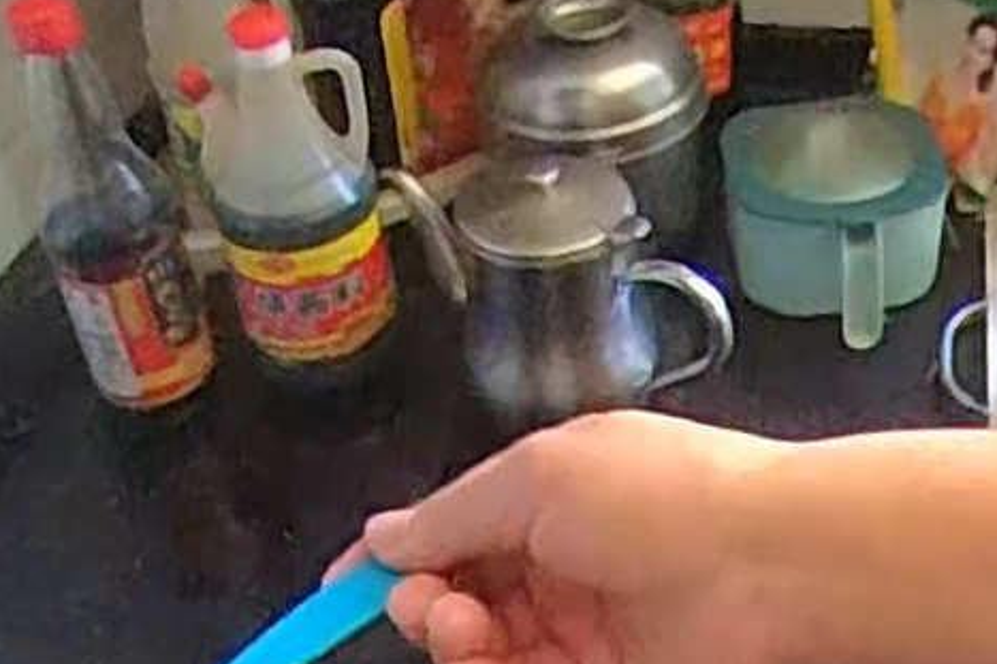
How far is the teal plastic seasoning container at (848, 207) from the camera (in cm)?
89.5
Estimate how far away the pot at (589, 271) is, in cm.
77.8
